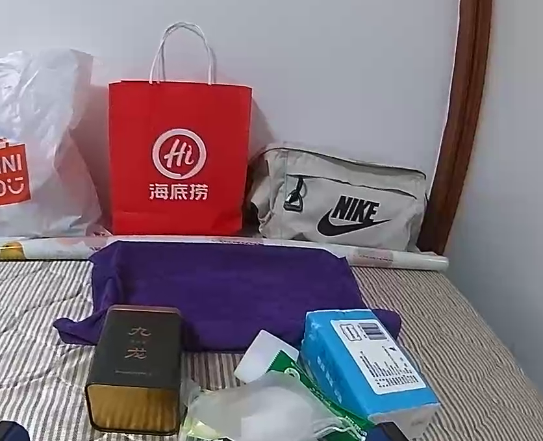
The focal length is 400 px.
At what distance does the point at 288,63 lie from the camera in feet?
2.413

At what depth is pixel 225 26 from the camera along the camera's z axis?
26.70 inches

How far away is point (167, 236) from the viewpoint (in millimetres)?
620

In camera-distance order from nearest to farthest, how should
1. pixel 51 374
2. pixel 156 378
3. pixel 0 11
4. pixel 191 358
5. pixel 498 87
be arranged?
pixel 156 378 < pixel 51 374 < pixel 191 358 < pixel 0 11 < pixel 498 87

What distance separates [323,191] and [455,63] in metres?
0.488

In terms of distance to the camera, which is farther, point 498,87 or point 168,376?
point 498,87

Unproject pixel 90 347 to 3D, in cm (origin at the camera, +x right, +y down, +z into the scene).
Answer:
(-20.4, 14.0, 40.0)

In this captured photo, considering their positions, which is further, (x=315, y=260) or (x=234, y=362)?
(x=315, y=260)

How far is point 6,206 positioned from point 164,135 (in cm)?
27.3

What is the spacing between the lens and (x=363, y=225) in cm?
71.4

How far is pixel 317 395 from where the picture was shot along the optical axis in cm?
30.2

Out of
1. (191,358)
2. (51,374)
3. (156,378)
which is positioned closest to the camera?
(156,378)

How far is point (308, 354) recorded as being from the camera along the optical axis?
0.428m

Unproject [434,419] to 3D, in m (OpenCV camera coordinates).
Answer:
(0.193, 0.208, 0.383)

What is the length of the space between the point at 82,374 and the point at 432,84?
2.881ft

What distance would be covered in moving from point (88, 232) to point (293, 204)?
352mm

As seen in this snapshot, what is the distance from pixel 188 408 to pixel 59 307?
26.8 cm

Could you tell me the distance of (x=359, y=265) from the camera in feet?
2.311

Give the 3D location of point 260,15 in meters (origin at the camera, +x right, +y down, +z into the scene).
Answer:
(-0.004, -0.392, 0.686)

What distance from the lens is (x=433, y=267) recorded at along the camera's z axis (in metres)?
0.748

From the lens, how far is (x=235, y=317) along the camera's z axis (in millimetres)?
494

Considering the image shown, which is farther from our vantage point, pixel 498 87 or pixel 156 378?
pixel 498 87

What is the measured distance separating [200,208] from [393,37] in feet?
1.796
